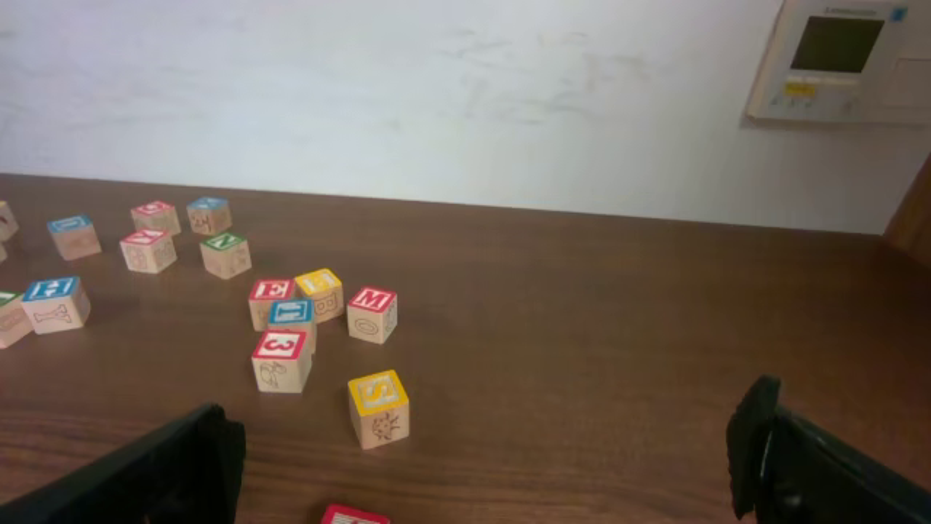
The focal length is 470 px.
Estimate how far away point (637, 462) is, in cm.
29.4
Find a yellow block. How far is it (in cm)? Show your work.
Location: (376, 390)
Opposite edges: (353, 399), (401, 386)
Apparent size = √((401 - 353)² + (399 - 386)²) = 50 px
Physical size ≈ 3.0 cm
Distance = focal length × physical size / apparent size = 470 × 3.0 / 50 = 28.2 cm
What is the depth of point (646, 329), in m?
0.415
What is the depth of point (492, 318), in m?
0.417
